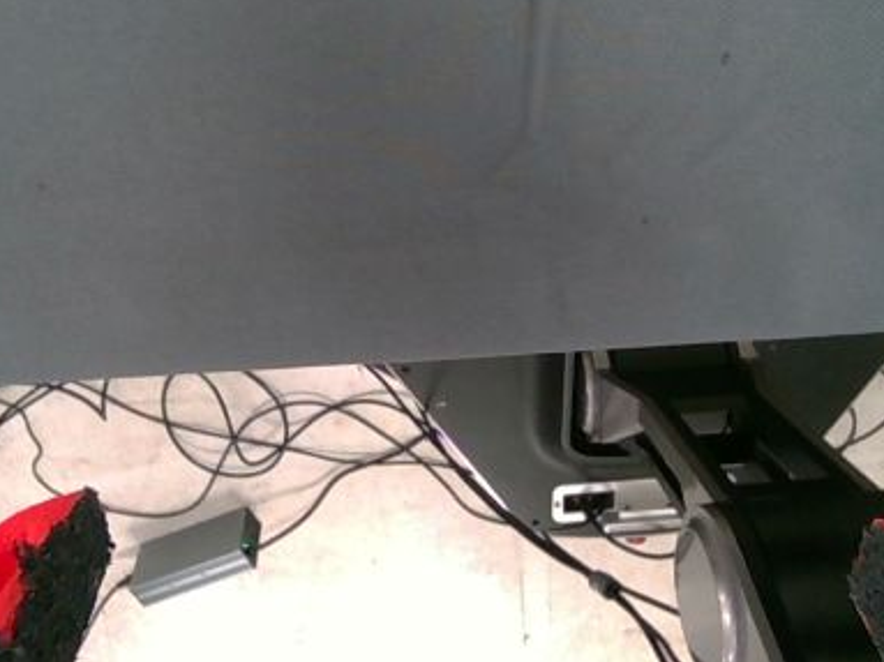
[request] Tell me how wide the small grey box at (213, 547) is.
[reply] 3.5 inches
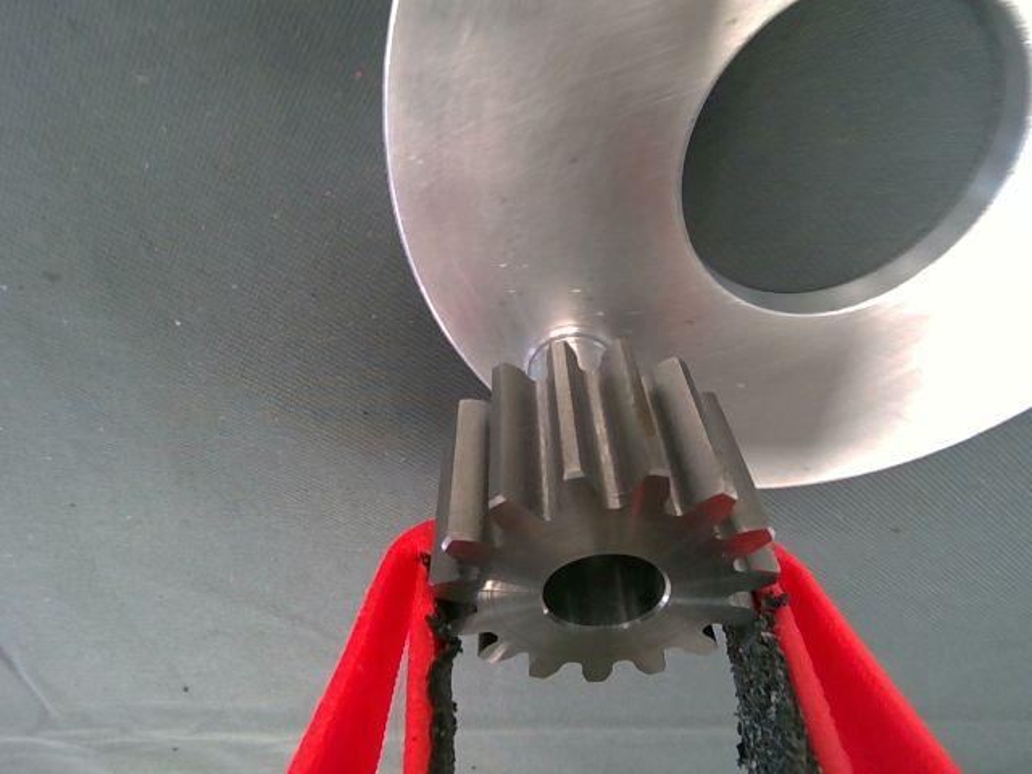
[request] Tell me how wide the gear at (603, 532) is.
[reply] 1.6 inches
